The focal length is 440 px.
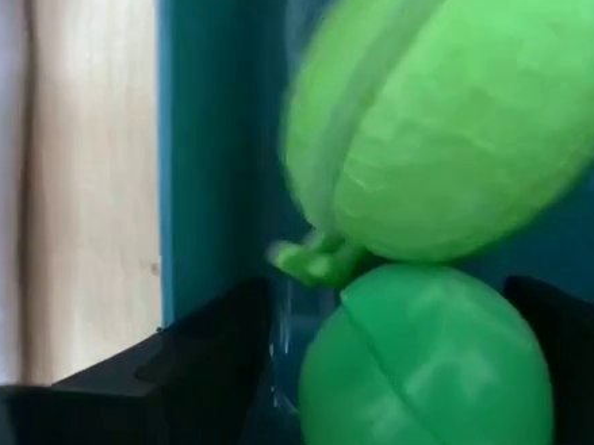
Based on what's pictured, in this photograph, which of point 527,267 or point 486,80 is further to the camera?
point 527,267

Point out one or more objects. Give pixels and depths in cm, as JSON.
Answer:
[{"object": "bright green round ball", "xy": [425, 367], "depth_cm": 6.2}, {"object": "yellow-green oblong fruit", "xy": [466, 110], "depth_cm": 5.7}]

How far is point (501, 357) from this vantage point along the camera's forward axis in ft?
0.21

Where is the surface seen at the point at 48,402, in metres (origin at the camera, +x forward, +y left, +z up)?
(0.042, 0.022, -0.016)

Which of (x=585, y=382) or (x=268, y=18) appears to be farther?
(x=268, y=18)

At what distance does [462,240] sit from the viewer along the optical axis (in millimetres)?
69

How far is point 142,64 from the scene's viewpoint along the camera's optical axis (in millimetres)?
104

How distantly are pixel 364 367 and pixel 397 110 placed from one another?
39 millimetres

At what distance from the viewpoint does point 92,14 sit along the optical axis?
0.338 ft

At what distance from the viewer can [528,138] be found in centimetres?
5.8

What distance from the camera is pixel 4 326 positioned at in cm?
12.6

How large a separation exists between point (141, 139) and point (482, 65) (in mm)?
80

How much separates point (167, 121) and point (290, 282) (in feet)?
0.16

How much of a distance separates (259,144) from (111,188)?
0.127 ft

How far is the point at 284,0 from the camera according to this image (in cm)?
9.6

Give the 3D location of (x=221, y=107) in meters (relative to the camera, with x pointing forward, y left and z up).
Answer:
(0.088, 0.015, 0.023)

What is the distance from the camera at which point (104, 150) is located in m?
0.11

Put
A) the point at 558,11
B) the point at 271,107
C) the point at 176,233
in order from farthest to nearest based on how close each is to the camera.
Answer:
the point at 271,107 → the point at 176,233 → the point at 558,11
